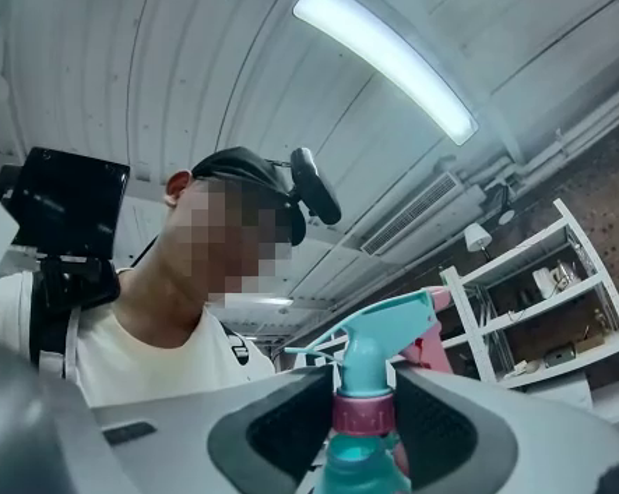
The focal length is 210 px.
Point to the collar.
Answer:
(362, 415)

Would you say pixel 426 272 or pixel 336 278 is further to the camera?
pixel 336 278

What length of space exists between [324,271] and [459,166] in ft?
7.749

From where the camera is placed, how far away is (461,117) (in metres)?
0.979

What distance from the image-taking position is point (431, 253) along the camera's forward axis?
240.5 centimetres

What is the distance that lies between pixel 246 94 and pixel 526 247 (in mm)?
2240

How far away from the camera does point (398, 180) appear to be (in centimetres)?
185.4

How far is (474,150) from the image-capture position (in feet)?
5.074

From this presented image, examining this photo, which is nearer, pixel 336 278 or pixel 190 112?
pixel 190 112

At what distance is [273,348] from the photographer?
5.128 metres

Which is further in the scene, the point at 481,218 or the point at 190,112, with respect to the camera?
the point at 481,218

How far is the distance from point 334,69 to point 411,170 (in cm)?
108.2

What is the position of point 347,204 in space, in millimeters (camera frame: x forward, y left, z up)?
(2255, -396, 466)

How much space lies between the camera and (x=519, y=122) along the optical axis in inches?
47.93

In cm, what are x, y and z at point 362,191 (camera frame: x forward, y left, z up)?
(211.9, -53.2, 58.0)

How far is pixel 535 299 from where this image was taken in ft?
3.383

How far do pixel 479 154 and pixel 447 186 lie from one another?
0.552 meters

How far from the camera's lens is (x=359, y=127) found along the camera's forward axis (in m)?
1.556
